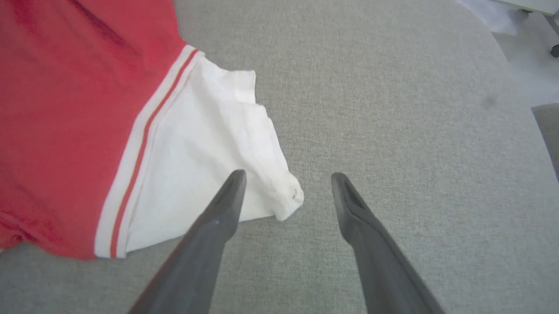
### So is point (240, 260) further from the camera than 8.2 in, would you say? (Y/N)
N

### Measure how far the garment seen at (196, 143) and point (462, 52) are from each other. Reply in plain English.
Approximately 12.0 in.

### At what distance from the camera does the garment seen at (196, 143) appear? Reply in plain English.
Around 5.8 in.

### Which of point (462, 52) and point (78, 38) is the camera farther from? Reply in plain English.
Point (462, 52) lies farther out.

